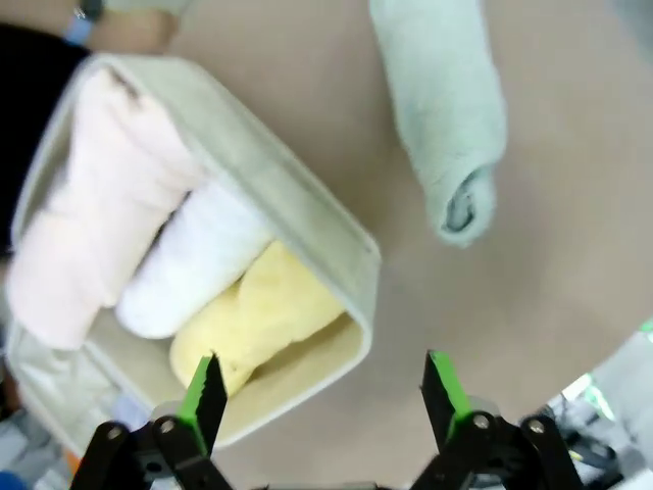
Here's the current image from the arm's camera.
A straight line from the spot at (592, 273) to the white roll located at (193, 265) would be 39 cm long.
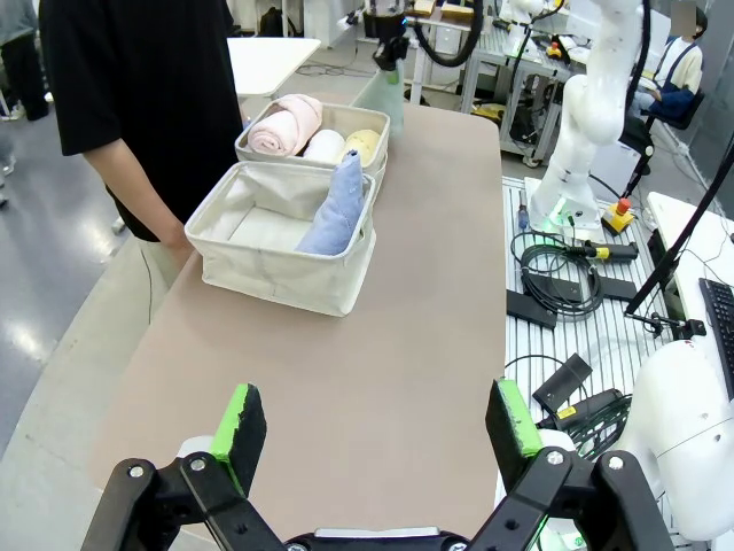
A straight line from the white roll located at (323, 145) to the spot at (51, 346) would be 167 cm long.
